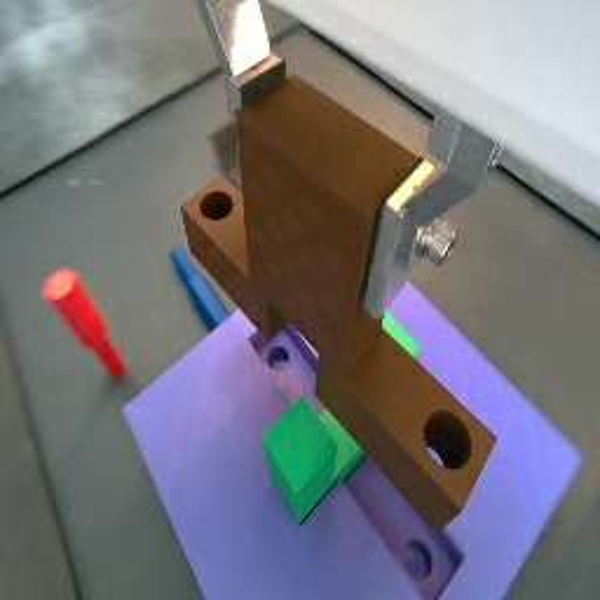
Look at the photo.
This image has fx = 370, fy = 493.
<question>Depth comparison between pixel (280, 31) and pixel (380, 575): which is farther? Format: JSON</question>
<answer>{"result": "pixel (280, 31)"}</answer>
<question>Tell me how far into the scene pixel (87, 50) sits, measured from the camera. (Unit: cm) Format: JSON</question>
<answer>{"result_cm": 50.4}</answer>
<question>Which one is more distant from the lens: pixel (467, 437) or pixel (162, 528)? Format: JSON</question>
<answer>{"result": "pixel (162, 528)"}</answer>
